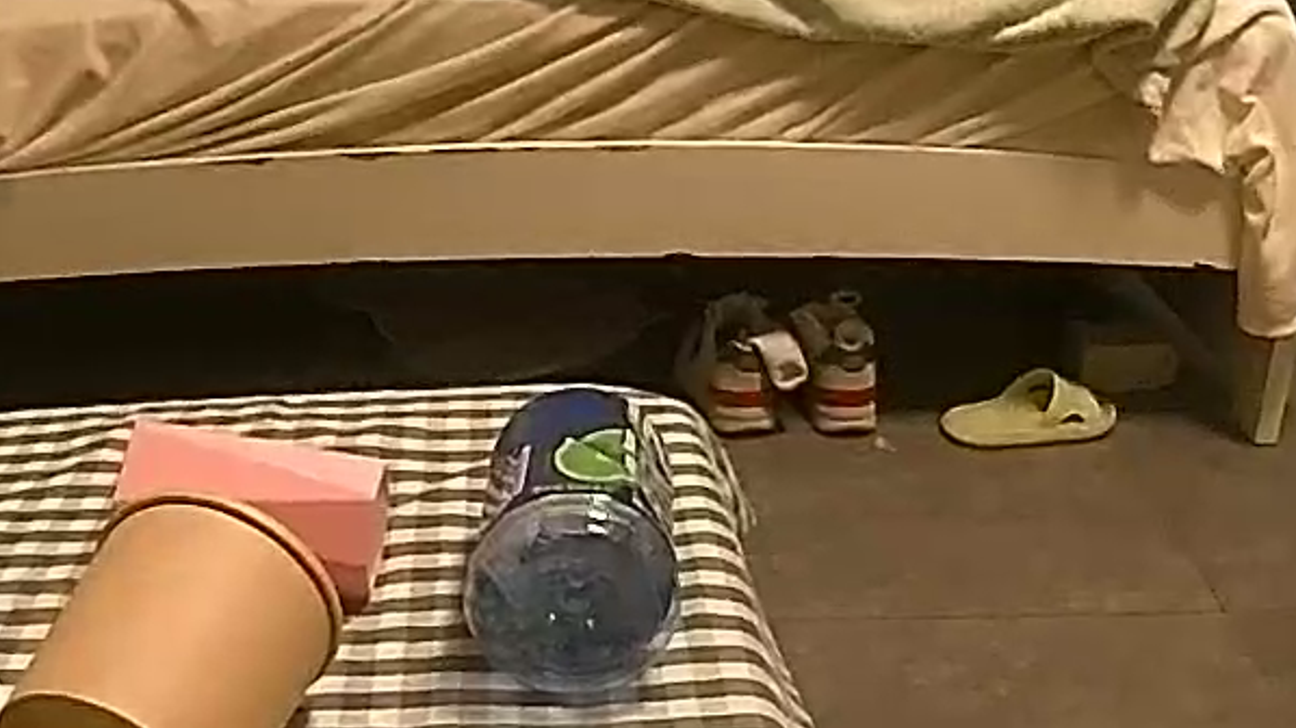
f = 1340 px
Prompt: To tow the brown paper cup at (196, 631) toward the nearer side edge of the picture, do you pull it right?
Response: no

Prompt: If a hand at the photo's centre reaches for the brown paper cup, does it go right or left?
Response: left

